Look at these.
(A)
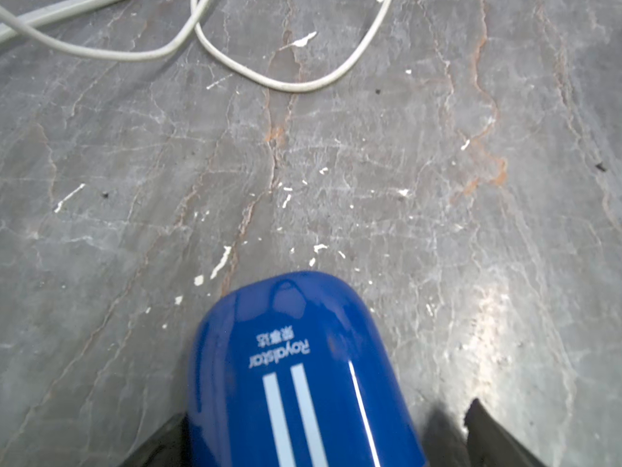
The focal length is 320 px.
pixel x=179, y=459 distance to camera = 8.5 cm
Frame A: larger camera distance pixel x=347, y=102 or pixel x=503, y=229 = pixel x=347, y=102
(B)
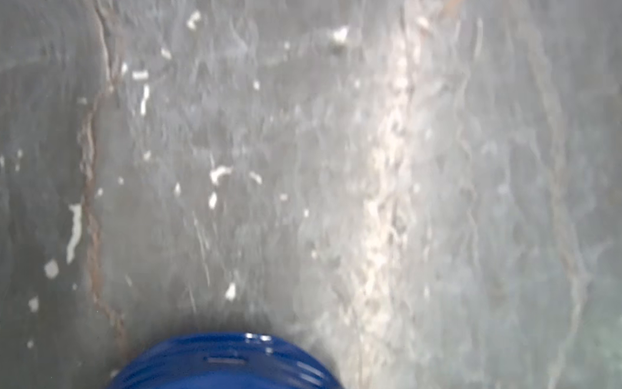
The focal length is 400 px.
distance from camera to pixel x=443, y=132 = 10.8 cm
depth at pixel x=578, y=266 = 11.7 cm
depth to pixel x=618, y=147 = 11.8 cm
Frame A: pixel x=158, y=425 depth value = 10.3 cm
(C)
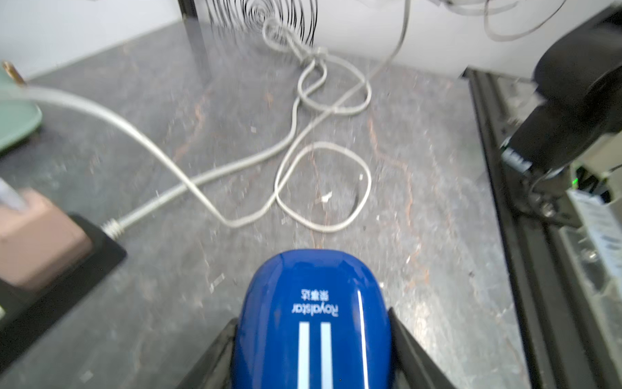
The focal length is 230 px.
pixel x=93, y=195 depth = 24.1 cm
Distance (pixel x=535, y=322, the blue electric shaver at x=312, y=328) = 22.9 cm
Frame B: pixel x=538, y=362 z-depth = 11.6 cm
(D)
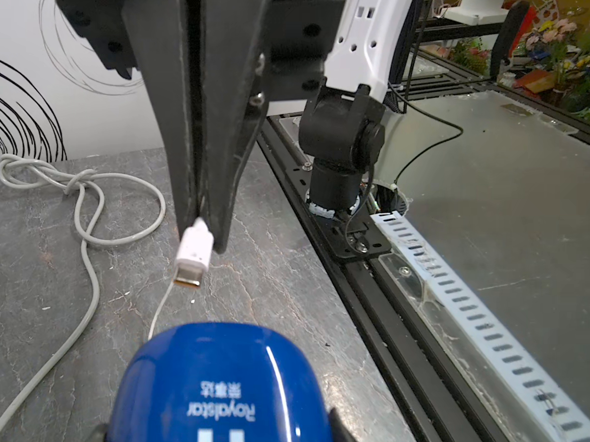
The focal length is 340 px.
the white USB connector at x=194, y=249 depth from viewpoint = 10.5 cm
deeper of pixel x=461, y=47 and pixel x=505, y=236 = pixel x=461, y=47
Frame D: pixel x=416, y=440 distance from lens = 28.5 cm
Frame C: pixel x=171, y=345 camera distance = 16.5 cm
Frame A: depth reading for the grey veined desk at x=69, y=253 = 13.1 cm
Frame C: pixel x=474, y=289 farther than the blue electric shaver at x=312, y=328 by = 13.2 cm
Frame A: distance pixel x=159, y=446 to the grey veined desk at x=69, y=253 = 8.8 cm
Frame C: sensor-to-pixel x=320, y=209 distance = 24.8 cm
